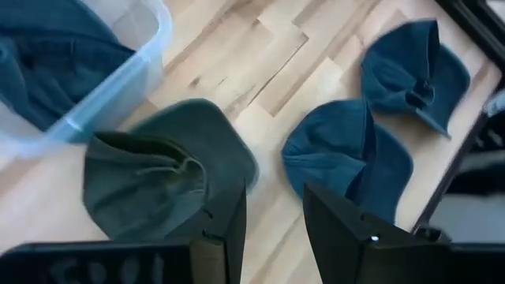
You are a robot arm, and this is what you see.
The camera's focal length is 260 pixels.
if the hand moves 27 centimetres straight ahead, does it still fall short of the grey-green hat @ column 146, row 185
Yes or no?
No
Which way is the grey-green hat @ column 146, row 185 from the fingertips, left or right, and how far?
6.2 inches to the left
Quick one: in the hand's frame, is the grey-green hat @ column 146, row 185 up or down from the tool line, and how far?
4.5 inches down
